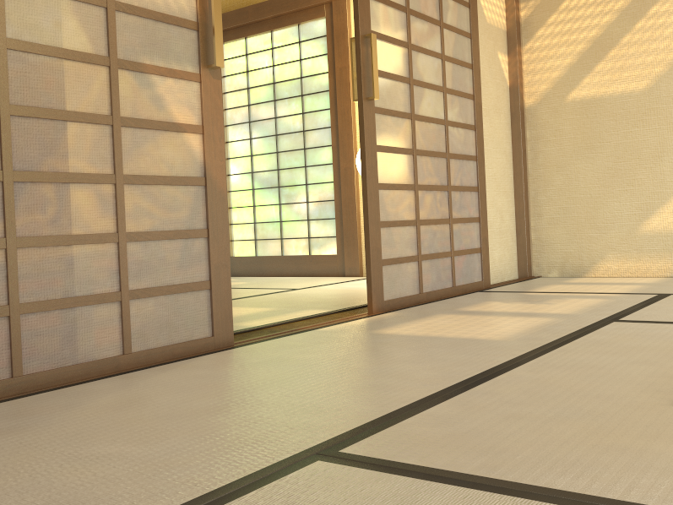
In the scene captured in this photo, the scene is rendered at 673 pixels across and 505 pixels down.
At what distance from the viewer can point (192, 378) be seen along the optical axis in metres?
2.10

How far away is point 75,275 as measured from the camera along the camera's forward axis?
2.16 m

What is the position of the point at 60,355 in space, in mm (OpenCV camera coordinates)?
(-786, 292, 2115)

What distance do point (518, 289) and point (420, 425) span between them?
2.91 meters

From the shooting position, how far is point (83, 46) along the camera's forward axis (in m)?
2.19

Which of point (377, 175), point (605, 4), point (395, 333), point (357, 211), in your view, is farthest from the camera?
point (357, 211)

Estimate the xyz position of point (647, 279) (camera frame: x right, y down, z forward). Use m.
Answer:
(1.87, 0.16, 4.58)

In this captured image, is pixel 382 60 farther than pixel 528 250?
No

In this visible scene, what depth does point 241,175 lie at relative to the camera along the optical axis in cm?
671

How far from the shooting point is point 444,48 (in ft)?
13.6

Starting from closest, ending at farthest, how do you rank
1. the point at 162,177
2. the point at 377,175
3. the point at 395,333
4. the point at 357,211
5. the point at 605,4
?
the point at 162,177 → the point at 395,333 → the point at 377,175 → the point at 605,4 → the point at 357,211

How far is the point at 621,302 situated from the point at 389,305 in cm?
104

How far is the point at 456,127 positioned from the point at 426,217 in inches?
25.2

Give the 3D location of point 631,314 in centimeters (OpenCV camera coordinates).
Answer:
(117, 25, 304)

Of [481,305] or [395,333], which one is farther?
[481,305]

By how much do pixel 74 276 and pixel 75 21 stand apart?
0.75 meters

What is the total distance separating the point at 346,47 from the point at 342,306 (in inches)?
112

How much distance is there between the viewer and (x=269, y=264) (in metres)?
6.54

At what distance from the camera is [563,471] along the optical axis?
48.0 inches

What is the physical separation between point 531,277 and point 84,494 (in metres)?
4.33

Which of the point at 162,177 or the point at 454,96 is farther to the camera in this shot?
the point at 454,96

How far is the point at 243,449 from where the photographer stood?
1.41m

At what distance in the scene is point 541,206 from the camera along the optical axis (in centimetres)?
516
